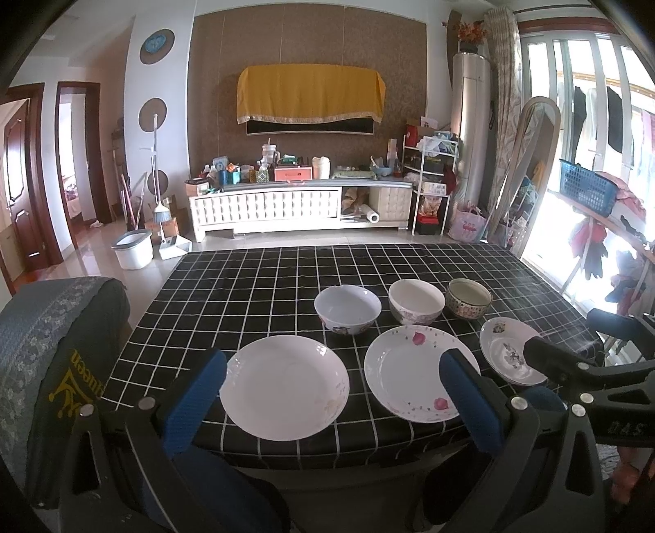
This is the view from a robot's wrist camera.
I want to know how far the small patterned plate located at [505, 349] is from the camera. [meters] around 0.398 m
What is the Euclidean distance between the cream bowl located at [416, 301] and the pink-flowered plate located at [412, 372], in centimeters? around 16.9 cm
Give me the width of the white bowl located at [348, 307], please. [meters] around 0.117 m
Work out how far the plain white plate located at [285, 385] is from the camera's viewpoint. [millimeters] around 339 mm
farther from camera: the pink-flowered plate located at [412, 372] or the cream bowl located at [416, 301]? the cream bowl
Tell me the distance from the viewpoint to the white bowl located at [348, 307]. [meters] around 0.481 m
